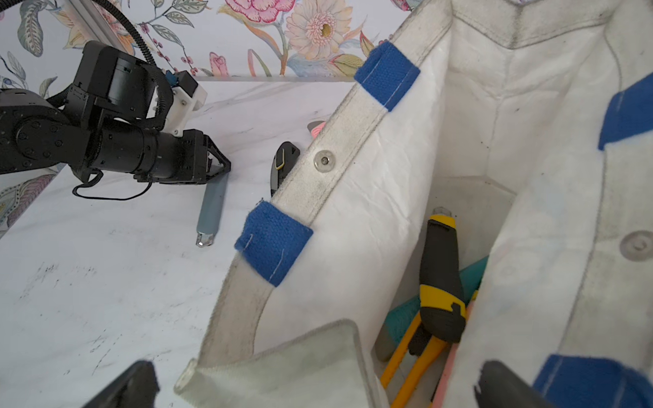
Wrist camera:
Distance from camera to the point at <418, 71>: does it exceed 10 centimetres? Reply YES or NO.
YES.
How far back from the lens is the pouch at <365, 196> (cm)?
Approx. 22.7 centimetres.
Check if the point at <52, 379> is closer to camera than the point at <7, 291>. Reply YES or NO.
YES.
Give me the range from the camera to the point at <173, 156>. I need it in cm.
Approx. 41.3 centimetres.
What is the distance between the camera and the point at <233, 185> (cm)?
Approx. 51.5 centimetres.
